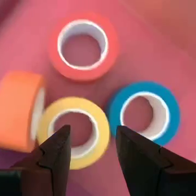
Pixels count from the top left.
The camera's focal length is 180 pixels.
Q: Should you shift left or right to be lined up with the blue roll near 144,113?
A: Pretty sure it's right.
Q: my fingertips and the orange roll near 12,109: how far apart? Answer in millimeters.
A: 61 millimeters from the fingertips.
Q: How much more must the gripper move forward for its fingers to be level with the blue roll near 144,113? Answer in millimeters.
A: Around 64 millimeters forward.
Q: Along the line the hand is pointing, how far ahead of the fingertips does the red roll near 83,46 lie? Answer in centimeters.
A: 8.5 centimeters.
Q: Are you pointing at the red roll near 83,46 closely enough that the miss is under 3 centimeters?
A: No.
